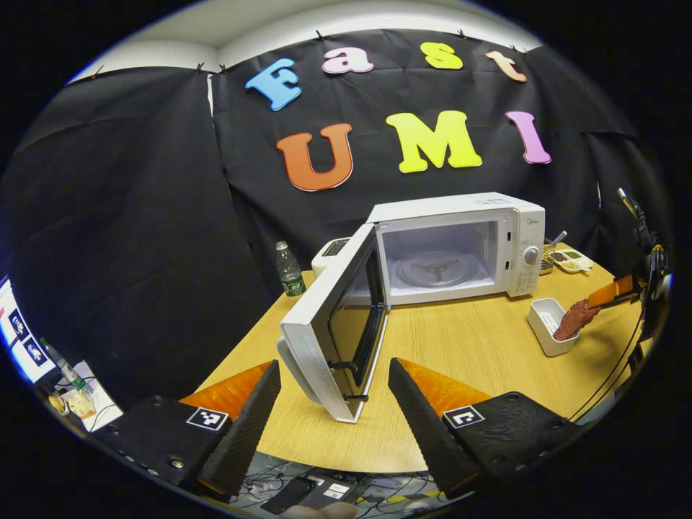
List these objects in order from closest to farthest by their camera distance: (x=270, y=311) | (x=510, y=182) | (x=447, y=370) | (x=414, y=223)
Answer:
1. (x=447, y=370)
2. (x=414, y=223)
3. (x=270, y=311)
4. (x=510, y=182)

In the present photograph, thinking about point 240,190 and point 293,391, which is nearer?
point 293,391

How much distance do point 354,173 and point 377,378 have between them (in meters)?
0.773

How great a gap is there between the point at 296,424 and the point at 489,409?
0.327 m

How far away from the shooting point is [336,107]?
733mm

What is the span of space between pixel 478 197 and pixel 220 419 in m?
0.699

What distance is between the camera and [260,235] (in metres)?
0.921

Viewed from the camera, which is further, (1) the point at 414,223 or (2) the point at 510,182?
(2) the point at 510,182

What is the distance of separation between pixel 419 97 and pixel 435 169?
368 mm

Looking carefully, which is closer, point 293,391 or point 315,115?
point 293,391

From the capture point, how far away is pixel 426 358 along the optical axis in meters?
0.363

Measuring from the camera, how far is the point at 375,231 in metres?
0.456

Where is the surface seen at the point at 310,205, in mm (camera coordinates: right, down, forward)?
(-139, -243, 872)

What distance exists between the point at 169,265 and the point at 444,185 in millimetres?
1062

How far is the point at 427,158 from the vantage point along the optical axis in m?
0.773

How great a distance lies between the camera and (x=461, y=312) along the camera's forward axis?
46.4 cm

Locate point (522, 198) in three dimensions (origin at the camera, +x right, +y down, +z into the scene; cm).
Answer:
(74.8, -29.2, 73.2)

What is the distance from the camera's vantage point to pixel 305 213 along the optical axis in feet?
2.895

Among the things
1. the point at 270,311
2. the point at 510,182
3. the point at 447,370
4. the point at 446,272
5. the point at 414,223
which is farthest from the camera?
the point at 510,182

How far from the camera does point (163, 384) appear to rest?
1.723 feet

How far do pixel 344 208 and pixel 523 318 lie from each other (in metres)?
0.733

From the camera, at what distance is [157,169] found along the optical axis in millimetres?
541

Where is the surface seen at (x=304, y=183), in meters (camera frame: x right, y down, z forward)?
(-0.160, -0.338, 0.845)
